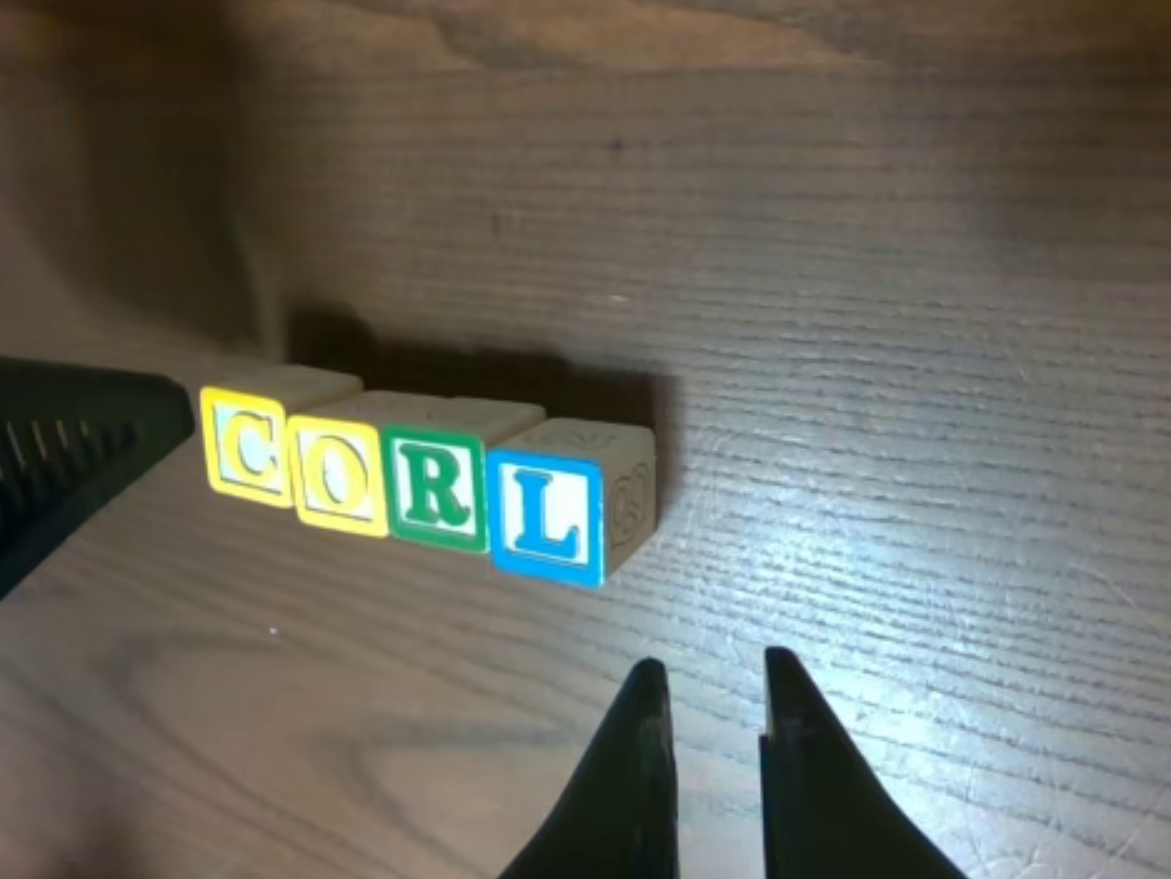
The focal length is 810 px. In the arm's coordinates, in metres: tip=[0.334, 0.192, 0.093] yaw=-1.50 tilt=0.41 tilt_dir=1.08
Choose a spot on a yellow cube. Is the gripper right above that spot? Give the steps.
Yellow cube: at (246, 406)
Going straight down, the gripper lands at: (849, 489)
Offset right in the picture ≈ -0.151 m
Offset up in the picture ≈ 0.014 m
Picture right, in the arm's axes = (cos(yaw), sin(yaw)) = (cos(-1.50), sin(-1.50)) = (0.071, -0.997)
Picture up, in the arm's axes = (-sin(yaw), cos(yaw)) = (0.997, 0.071)
Move = offset right × picture right + offset up × picture up = -0.151 × (0.071, -0.997) + 0.014 × (0.997, 0.071) = (0.003, 0.152) m
New position = tip + move = (0.334, 0.192) + (0.003, 0.152) = (0.337, 0.344) m
Distance to move = √(0.003² + 0.152²) = 0.152 m
Lined up (within 0.02 m)? 0.152 ≥ 0.02, so no
